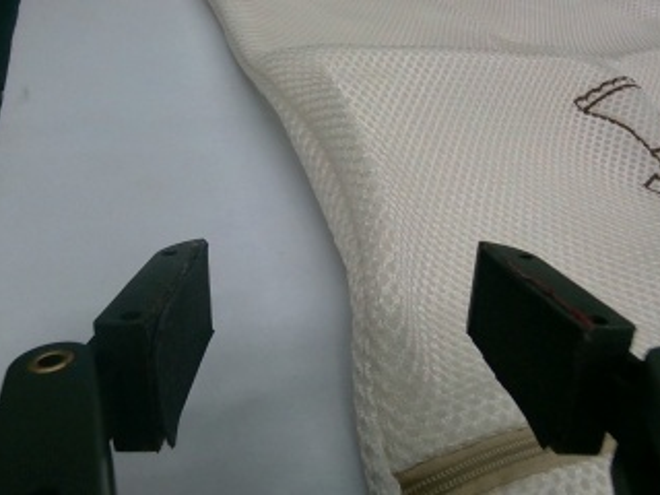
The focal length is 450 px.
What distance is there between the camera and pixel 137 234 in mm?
156

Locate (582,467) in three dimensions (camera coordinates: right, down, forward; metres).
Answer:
(0.057, 0.050, 0.105)

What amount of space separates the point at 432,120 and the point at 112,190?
14.9 centimetres

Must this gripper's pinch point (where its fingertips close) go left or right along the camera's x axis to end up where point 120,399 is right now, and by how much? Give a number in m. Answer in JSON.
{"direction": "left", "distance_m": 0.034}

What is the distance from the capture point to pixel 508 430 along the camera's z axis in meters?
0.125

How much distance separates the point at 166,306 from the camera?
7.3 centimetres

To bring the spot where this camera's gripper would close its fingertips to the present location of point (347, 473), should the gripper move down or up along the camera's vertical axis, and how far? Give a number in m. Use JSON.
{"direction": "down", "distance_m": 0.053}

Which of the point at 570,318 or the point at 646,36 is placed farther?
the point at 646,36

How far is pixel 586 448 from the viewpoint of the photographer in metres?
0.075

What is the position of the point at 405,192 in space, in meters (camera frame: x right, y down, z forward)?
(0.031, -0.023, 0.192)

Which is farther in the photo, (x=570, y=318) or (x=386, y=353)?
(x=386, y=353)

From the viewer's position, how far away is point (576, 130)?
0.236m

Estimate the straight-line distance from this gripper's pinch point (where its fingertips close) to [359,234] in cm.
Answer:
4.6

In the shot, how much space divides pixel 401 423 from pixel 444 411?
0.014m

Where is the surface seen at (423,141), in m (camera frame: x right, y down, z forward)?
(0.044, -0.050, 0.213)

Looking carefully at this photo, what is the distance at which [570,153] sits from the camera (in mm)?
230

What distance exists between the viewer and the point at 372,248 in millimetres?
154

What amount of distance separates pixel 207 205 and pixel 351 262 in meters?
0.061

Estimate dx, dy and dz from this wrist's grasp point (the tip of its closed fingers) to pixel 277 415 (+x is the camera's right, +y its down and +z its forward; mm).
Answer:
(-17, 40, 12)

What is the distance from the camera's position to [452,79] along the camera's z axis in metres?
0.234

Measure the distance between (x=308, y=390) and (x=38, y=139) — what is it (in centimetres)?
15.1

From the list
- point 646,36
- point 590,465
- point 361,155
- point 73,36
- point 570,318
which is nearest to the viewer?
point 570,318

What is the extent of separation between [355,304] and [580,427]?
8.1 centimetres

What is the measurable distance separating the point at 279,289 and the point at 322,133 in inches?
2.67

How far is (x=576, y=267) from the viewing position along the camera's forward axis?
0.599ft

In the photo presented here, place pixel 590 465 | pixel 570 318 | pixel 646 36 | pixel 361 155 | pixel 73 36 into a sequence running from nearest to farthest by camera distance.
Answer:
1. pixel 570 318
2. pixel 590 465
3. pixel 361 155
4. pixel 73 36
5. pixel 646 36

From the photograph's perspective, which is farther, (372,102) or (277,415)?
(372,102)
